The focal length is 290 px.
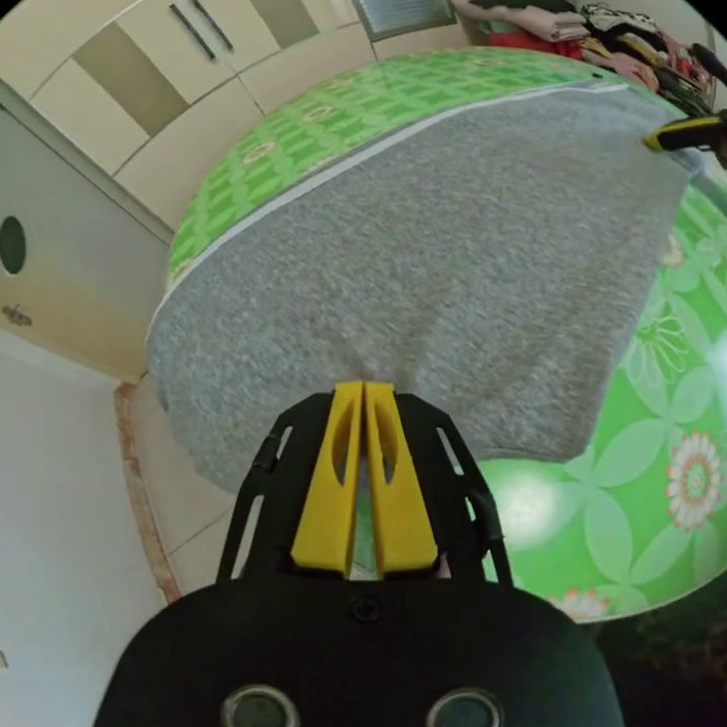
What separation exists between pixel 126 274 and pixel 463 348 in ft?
6.183

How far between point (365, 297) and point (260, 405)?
115mm

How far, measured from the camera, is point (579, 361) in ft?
0.522

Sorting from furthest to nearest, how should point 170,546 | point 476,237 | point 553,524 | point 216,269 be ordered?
point 170,546, point 216,269, point 476,237, point 553,524

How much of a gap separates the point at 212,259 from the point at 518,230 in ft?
1.078

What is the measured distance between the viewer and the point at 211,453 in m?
0.208

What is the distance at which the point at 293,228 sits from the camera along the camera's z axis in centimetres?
28.6

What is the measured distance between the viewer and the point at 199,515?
1254mm

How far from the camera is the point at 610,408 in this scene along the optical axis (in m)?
0.147

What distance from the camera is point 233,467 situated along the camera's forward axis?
0.652 feet

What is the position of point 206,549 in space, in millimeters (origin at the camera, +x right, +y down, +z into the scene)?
(-837, 975, 1192)

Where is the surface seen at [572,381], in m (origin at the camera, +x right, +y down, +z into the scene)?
(0.134, 0.009, 0.156)

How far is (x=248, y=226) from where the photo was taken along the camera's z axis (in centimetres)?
32.0

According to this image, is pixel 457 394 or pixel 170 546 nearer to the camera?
pixel 457 394

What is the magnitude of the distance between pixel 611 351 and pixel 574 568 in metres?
0.143

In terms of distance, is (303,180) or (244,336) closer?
(244,336)

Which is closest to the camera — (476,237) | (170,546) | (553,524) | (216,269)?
(553,524)

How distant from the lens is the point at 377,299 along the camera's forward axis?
0.218 meters

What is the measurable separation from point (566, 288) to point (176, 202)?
1.087m

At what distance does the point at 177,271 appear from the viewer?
0.357 m

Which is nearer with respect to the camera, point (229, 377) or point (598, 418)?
point (598, 418)

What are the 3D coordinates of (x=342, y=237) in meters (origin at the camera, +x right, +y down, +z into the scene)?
(-0.018, -0.118, 0.257)

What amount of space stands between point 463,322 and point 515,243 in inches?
3.38
